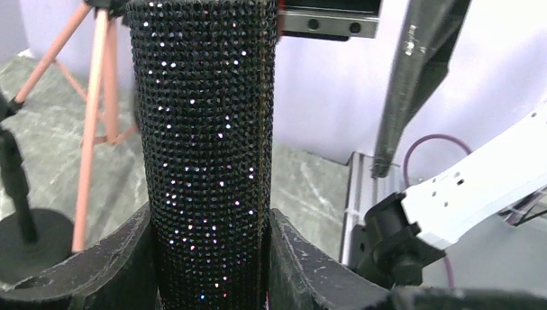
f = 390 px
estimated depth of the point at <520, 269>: 66 cm
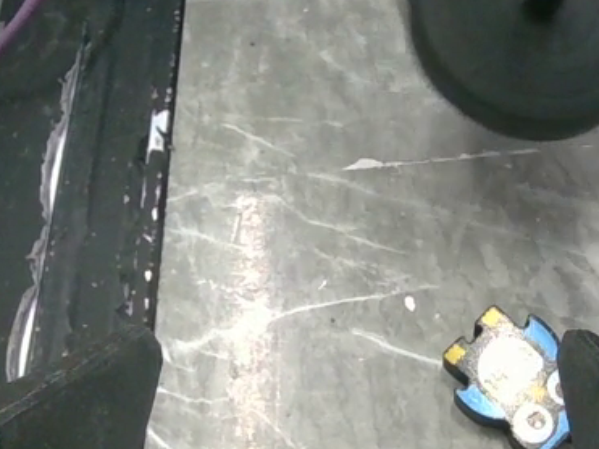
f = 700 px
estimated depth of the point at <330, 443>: 33 cm
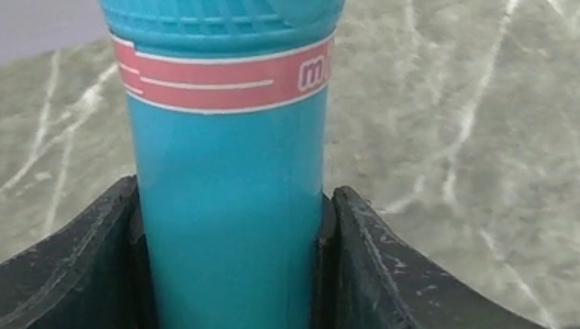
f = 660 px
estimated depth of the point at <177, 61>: 10 cm
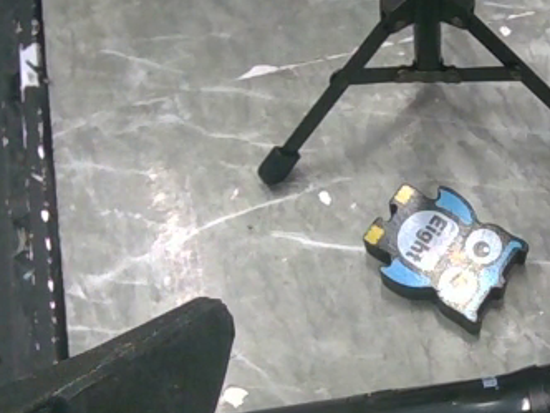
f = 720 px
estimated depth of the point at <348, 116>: 39 cm
